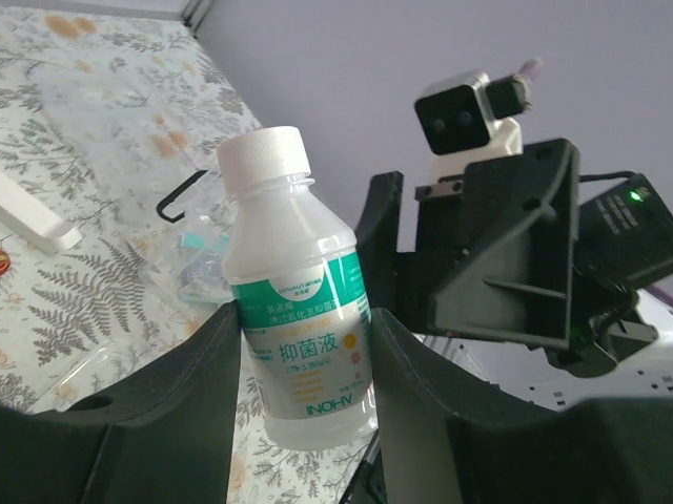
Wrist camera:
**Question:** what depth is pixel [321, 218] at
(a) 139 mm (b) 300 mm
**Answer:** (a) 139 mm

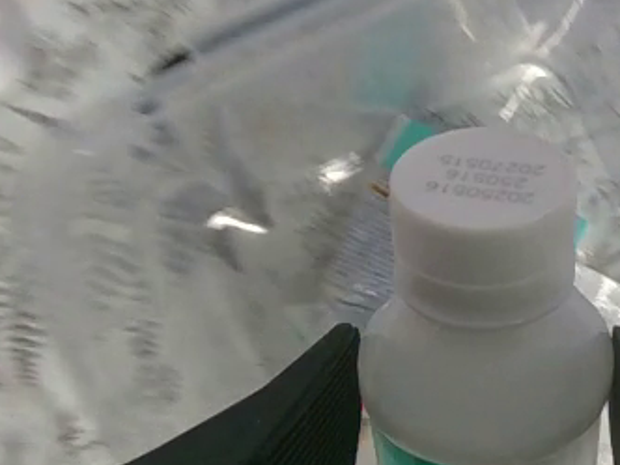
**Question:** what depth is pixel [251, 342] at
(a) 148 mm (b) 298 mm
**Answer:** (b) 298 mm

